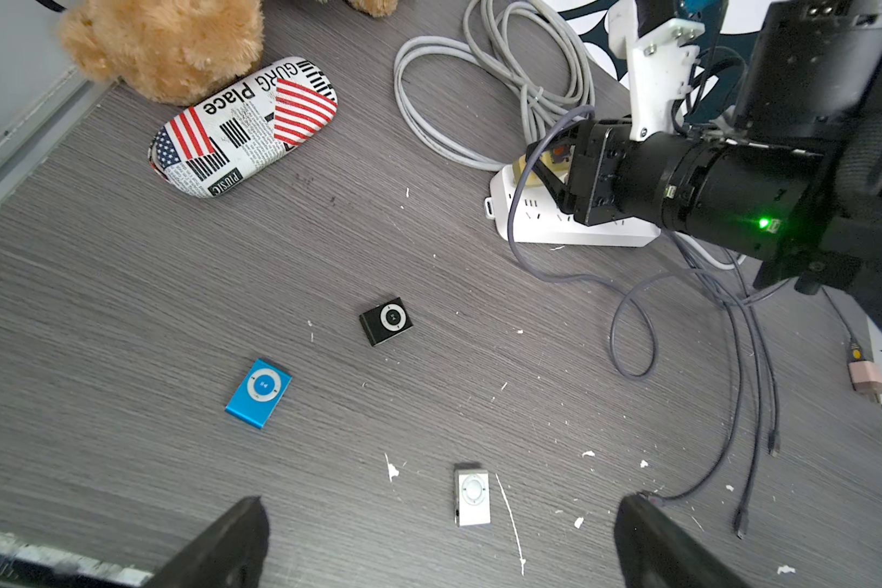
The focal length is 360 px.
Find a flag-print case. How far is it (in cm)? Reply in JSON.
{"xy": [238, 130], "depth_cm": 28.5}
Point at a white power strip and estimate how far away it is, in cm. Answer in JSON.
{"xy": [545, 225], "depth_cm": 38.3}
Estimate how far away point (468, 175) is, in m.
0.404
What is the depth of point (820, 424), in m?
0.533
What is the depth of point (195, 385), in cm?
26.0
